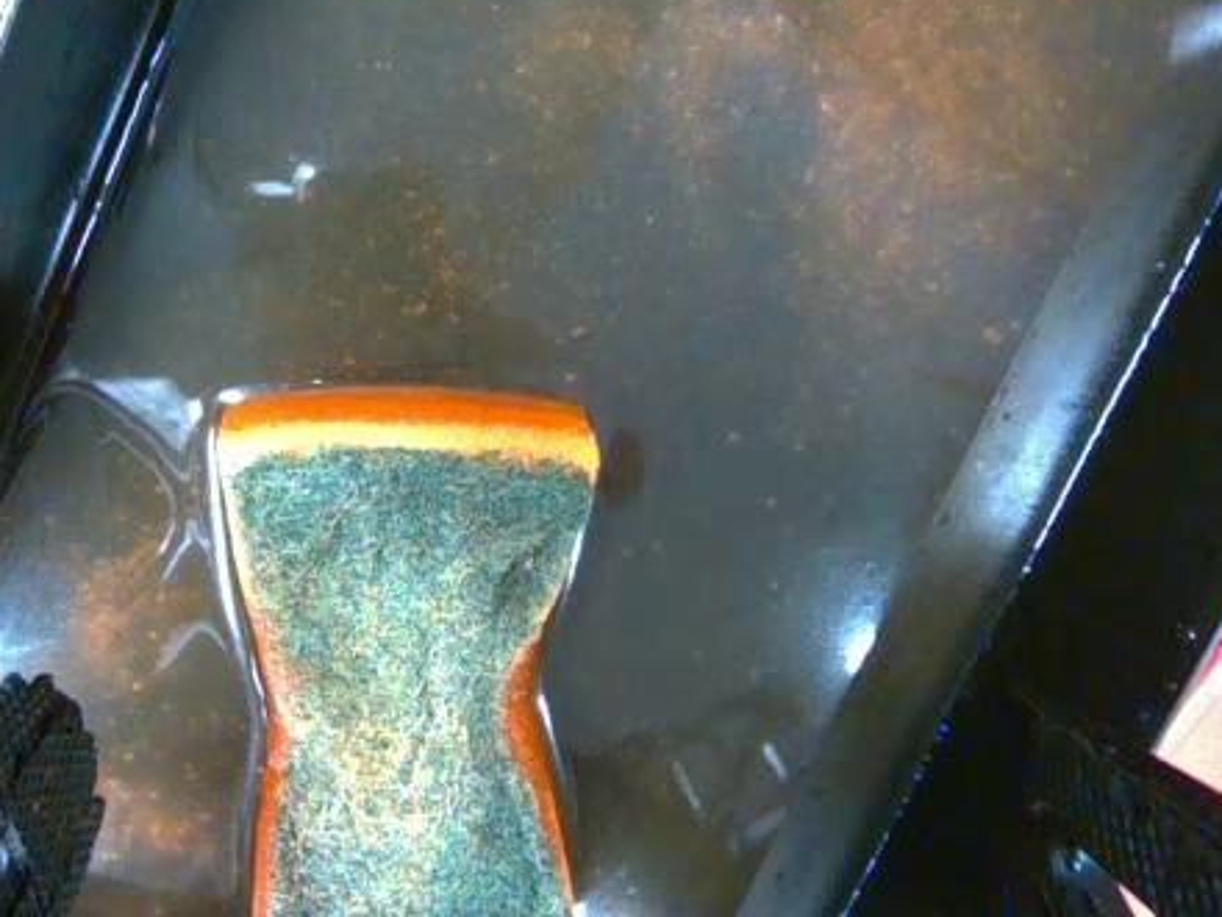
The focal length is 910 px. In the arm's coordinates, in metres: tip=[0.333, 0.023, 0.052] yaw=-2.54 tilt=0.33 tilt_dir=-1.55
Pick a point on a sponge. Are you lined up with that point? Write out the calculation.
Sponge: pixel (406, 490)
Going straight down, the gripper lands at: (482, 610)
Offset right in the picture ~ -0.010 m
Offset up in the picture ~ 0.019 m
Picture right, in the arm's axes = (cos(yaw), sin(yaw)) = (cos(-2.54), sin(-2.54)) = (-0.824, -0.566)
Picture up, in the arm's axes = (-sin(yaw), cos(yaw)) = (0.566, -0.824)
Move = offset right * picture right + offset up * picture up = -0.010 * (-0.824, -0.566) + 0.019 * (0.566, -0.824) = (0.019, -0.010) m
New position = tip + move = (0.333, 0.023) + (0.019, -0.010) = (0.352, 0.013) m
Length of the move = sqrt(0.019**2 + (-0.010)**2) = 0.021 m
Lined up (within 0.02 m)? 0.021 >= 0.02, so no
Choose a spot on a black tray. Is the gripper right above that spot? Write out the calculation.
Black tray: pixel (759, 179)
Going straight down, the gripper lands at: (482, 610)
Offset right in the picture ~ 0.049 m
Offset up in the picture ~ 0.063 m
Picture right, in the arm's axes = (cos(yaw), sin(yaw)) = (cos(-2.54), sin(-2.54)) = (-0.824, -0.566)
Picture up, in the arm's axes = (-sin(yaw), cos(yaw)) = (0.566, -0.824)
Move = offset right * picture right + offset up * picture up = 0.049 * (-0.824, -0.566) + 0.063 * (0.566, -0.824) = (-0.005, -0.080) m
New position = tip + move = (0.333, 0.023) + (-0.005, -0.080) = (0.328, -0.057) m
Length of the move = sqrt((-0.005)**2 + (-0.080)**2) = 0.080 m
Lined up (within 0.02 m)? 0.080 >= 0.02, so no
